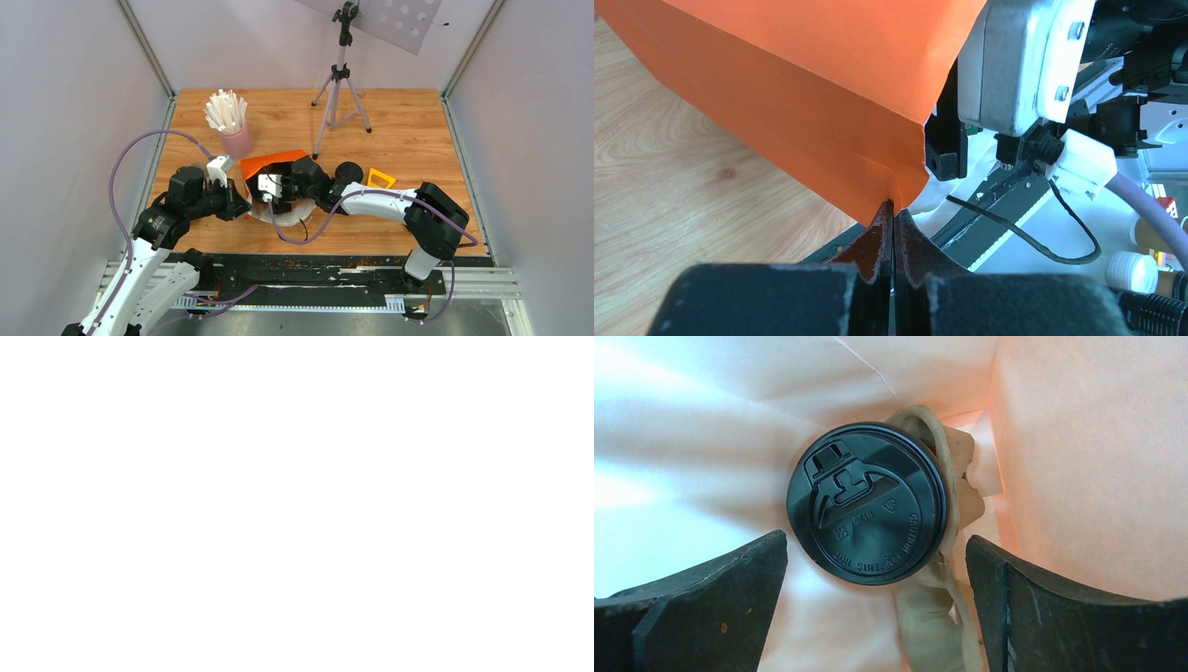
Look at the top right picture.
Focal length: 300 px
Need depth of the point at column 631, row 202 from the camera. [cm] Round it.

around 25 cm

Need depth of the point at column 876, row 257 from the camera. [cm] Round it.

around 8 cm

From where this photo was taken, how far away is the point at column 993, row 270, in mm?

around 466 mm

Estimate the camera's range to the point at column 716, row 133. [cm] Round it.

around 28 cm

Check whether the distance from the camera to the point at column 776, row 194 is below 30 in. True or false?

true

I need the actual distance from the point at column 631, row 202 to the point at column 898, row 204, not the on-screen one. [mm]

around 256 mm

